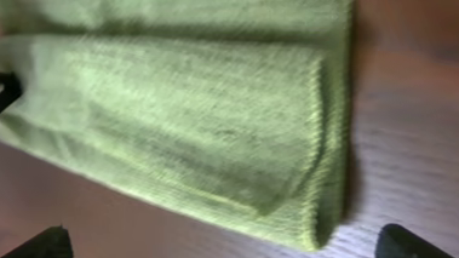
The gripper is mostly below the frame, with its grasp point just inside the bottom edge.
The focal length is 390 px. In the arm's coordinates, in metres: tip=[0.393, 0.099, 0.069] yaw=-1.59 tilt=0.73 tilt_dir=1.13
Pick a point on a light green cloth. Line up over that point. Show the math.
Light green cloth: at (178, 61)
Where the gripper would land: (350, 176)
Offset right in the picture ≈ -0.082 m
Offset up in the picture ≈ 0.044 m
Picture right, in the arm's axes = (cos(yaw), sin(yaw)) = (cos(-1.59), sin(-1.59)) = (-0.019, -1.000)
Picture up, in the arm's axes = (-sin(yaw), cos(yaw)) = (1.000, -0.019)
Move = offset right * picture right + offset up * picture up = -0.082 * (-0.019, -1.000) + 0.044 * (1.000, -0.019) = (0.046, 0.081) m
New position = tip + move = (0.393, 0.099) + (0.046, 0.081) = (0.439, 0.180) m
Distance to move = sqrt(0.046^2 + 0.081^2) = 0.093 m
Lined up to begin with (within 0.02 m)? 0.093 >= 0.02, so no
